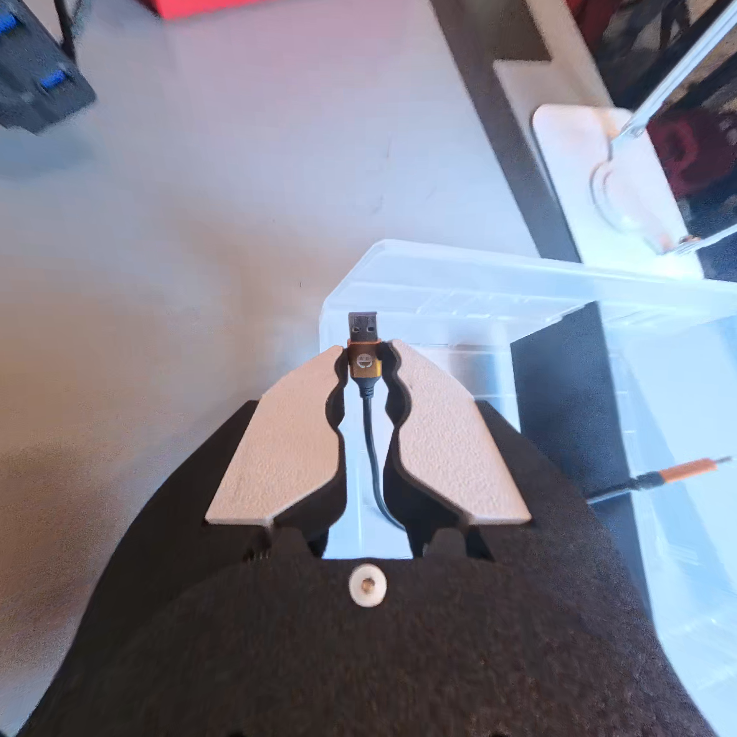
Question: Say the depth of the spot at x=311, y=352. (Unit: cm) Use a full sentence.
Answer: The image puts the spot at x=311, y=352 at a depth of 21.1 cm.

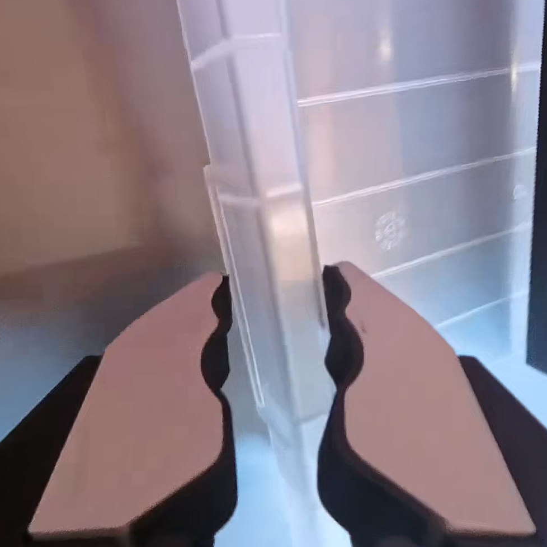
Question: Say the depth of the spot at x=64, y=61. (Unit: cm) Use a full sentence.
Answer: The image puts the spot at x=64, y=61 at a depth of 12.9 cm.

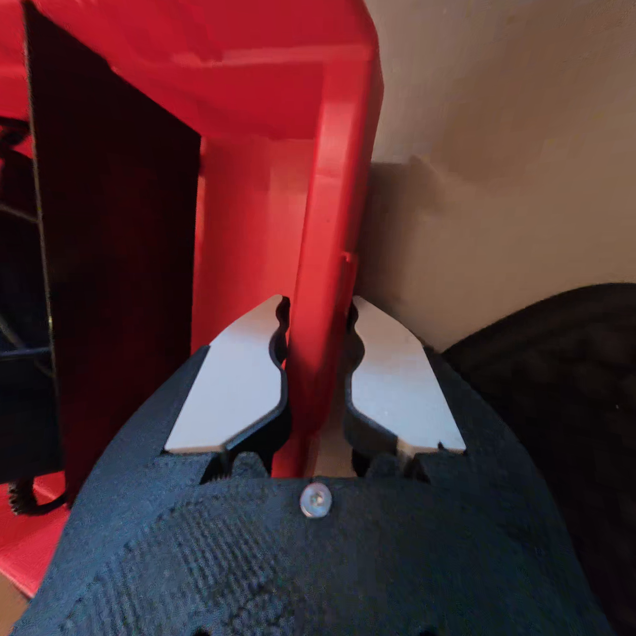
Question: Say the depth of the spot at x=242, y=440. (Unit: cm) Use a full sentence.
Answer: The image puts the spot at x=242, y=440 at a depth of 6.4 cm.

